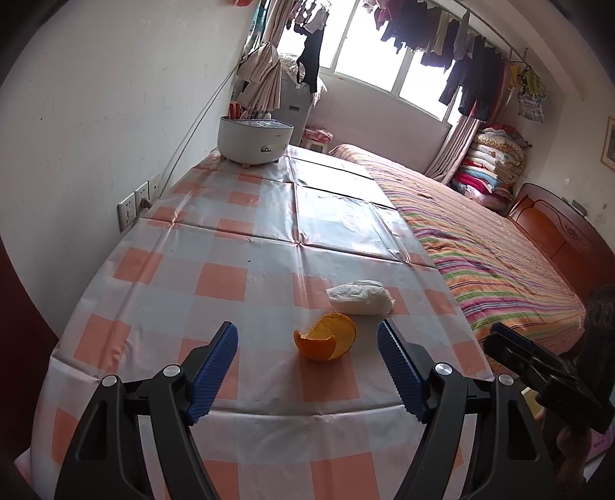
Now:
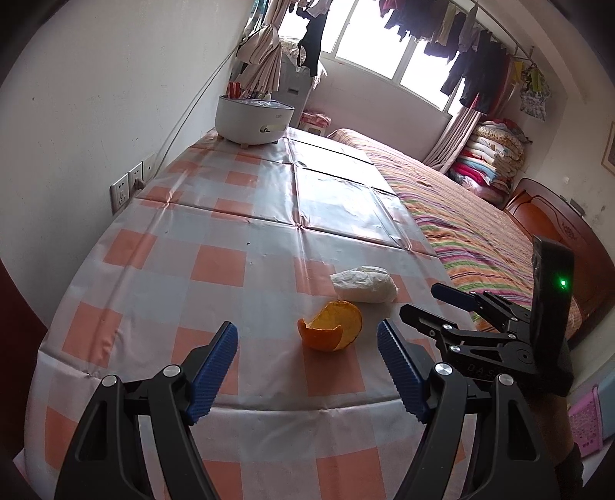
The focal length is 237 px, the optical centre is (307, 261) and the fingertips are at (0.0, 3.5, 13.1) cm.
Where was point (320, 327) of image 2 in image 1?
[314, 338]
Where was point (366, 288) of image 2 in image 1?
[360, 300]
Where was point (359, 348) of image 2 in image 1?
[354, 357]
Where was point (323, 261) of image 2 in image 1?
[320, 276]
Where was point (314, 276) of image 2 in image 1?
[311, 291]
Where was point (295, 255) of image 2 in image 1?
[293, 272]
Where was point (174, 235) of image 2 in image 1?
[179, 253]
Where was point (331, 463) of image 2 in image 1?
[325, 466]
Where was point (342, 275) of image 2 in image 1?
[338, 289]
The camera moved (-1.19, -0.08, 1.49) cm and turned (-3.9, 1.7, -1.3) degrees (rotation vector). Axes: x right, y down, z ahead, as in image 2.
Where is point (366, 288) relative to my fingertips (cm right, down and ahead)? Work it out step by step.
In image 1: (360, 300)
Lens distortion: small
With the camera's turn undone = (360, 300) rotated by (3.9, -1.7, 1.3) degrees = (352, 284)
Disparity in x = 352 - 366 = -14 px
Pixels from centre = 352 - 307 = 45 px
Depth = (focal length * move right - pixels from centre * move ahead) / disparity = (237 * (-1.19) - 45 * 1.49) / (-14) = (-282.03 - 67.05) / (-14) = -349.08 / (-14) = 24.9 cm
Right of the camera = (x - centre x) * depth / focal length = (366 - 307) * 24.9 / 237 = 6.2 cm
Down from the camera = (y - centre y) * depth / focal length = (288 - 261) * 24.9 / 237 = 2.8 cm
Offset = (right, down, depth) - fingertips = (6.2, 2.8, 24.9) - (0.0, 3.5, 13.1) = (6.2, -0.7, 11.8) cm
Between the fingers? no
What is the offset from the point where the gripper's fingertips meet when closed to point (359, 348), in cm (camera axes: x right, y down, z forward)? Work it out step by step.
In image 1: (354, 357)
Lens distortion: small
With the camera's turn undone = (354, 357) rotated by (3.9, -1.7, 1.3) degrees = (344, 339)
Disparity in x = 344 - 359 = -15 px
Pixels from centre = 344 - 307 = 37 px
Depth = (focal length * move right - pixels from centre * move ahead) / disparity = (237 * (-1.19) - 37 * 1.49) / (-15) = (-282.03 - 55.13) / (-15) = -337.16 / (-15) = 22.5 cm
Right of the camera ~ 5.3 cm
Down from the camera ~ 8.8 cm
Offset = (right, down, depth) - fingertips = (5.3, 8.8, 22.5) - (0.0, 3.5, 13.1) = (5.3, 5.3, 9.4) cm
Between the fingers? no
